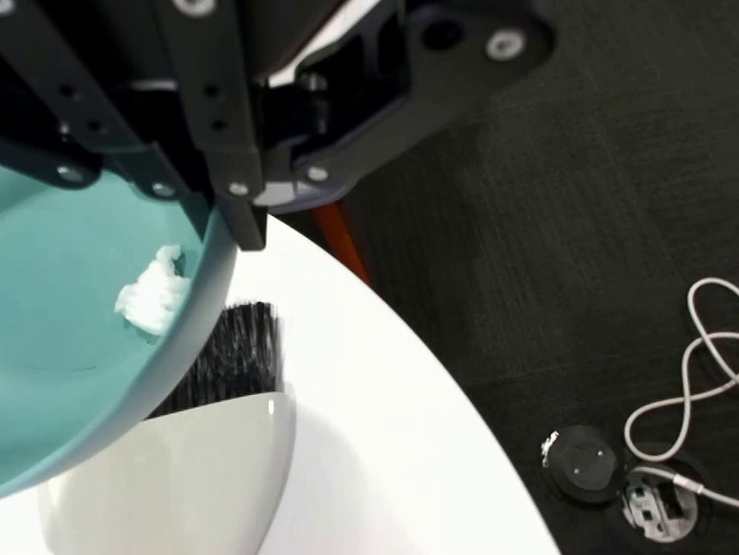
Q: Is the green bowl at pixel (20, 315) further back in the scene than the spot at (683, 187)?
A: No.
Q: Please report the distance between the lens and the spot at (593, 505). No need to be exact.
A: Estimated at 98 centimetres.
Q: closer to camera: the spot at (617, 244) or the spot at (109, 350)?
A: The spot at (109, 350) is closer.
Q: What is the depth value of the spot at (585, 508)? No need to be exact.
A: The camera is 98 centimetres from the spot at (585, 508).
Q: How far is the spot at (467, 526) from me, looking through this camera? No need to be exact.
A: Its depth is about 29 centimetres.
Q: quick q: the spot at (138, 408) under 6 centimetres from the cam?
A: No.
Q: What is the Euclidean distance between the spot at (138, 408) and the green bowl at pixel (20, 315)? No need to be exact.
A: Close to 9 centimetres.
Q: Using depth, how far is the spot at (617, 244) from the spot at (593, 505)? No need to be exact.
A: It comes to 51 centimetres.
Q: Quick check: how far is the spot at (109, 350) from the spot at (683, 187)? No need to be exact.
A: It's about 130 centimetres.
